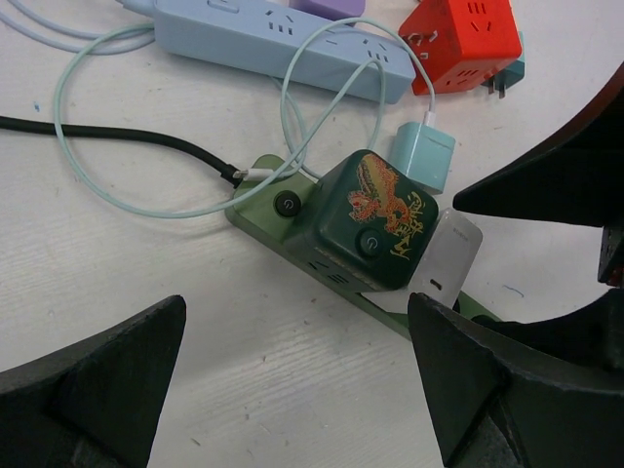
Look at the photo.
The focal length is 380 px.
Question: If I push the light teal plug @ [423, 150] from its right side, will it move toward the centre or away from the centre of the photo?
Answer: Toward the centre.

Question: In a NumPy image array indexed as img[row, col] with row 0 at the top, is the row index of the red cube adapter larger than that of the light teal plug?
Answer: No.

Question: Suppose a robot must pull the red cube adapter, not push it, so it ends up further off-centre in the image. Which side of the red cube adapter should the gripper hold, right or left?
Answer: Right.

